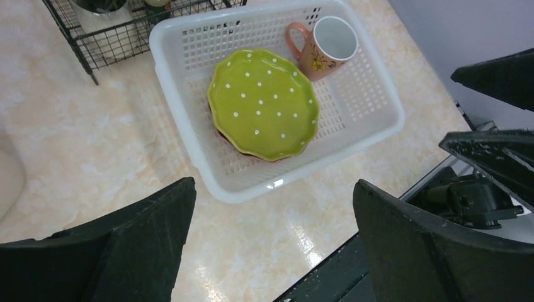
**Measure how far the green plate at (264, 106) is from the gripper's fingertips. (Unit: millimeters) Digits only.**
324

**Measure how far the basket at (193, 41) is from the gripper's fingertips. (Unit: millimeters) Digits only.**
334

